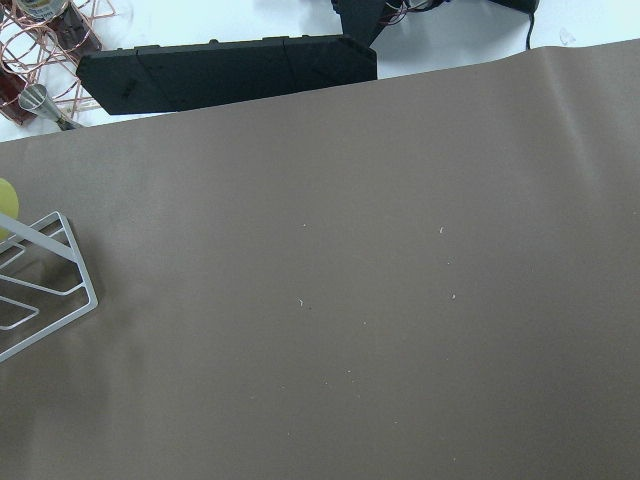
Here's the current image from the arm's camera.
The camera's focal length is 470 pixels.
From where the picture was taken, pixel column 412, row 443 is about 0.426 metres away.
The camera sees pixel column 562, row 138 at a depth of 0.504 metres.
The distance from pixel column 314, row 409 to pixel column 412, row 443 is 0.096 metres.
The range from the camera to pixel column 193, row 406 is 0.465 metres.
Ranking pixel column 39, row 215 and pixel column 314, row 409 by depth, the farther comes out as pixel column 39, row 215.
Pixel column 208, row 253 is at a depth of 0.518 metres.
The estimated depth of pixel column 556, row 122 from the camera is 0.511 metres.
Going straight from pixel column 208, row 253 to pixel column 556, row 122 covers 0.410 metres.
